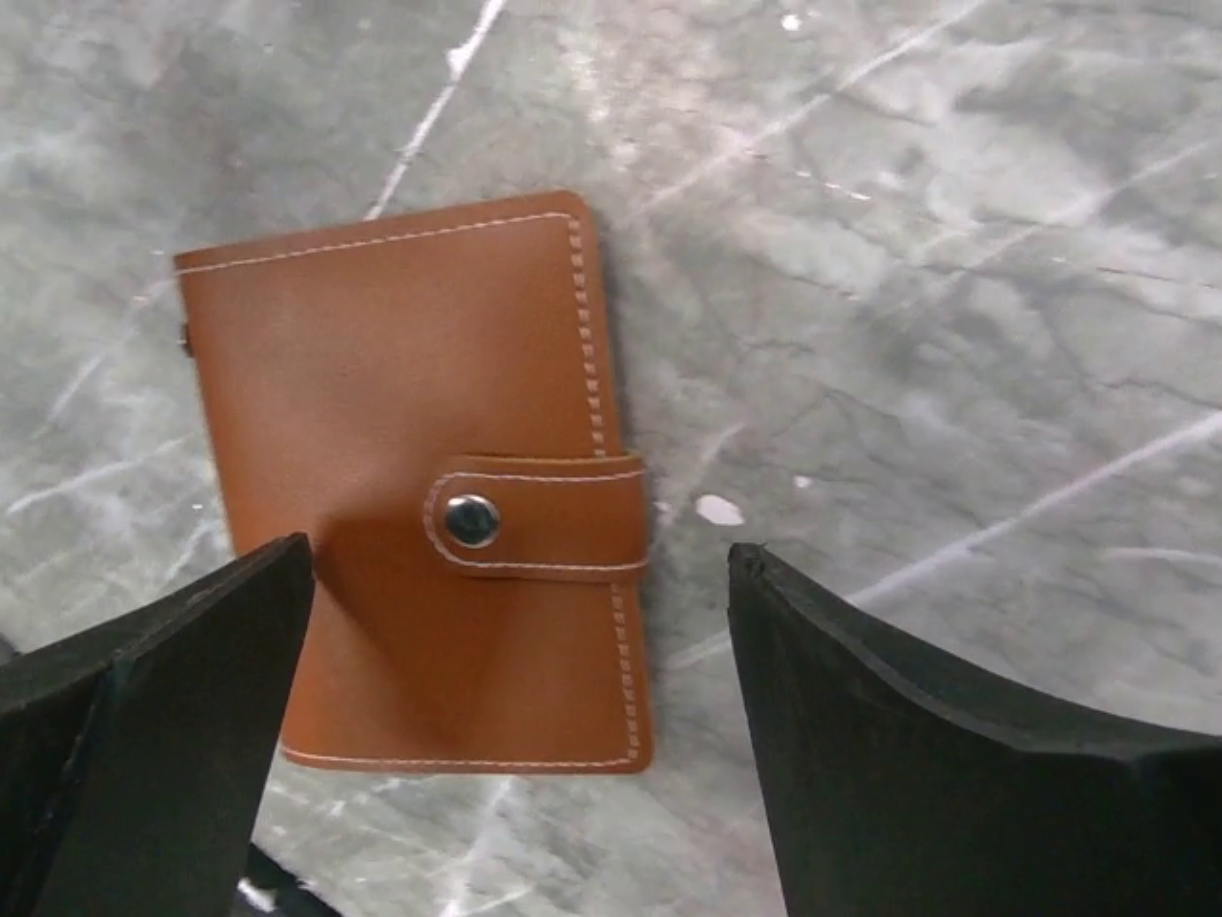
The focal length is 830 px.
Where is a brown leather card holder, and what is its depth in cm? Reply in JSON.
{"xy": [398, 339], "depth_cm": 14.2}
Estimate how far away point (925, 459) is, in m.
0.141
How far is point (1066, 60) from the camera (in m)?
0.124
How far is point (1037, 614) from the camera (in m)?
0.143
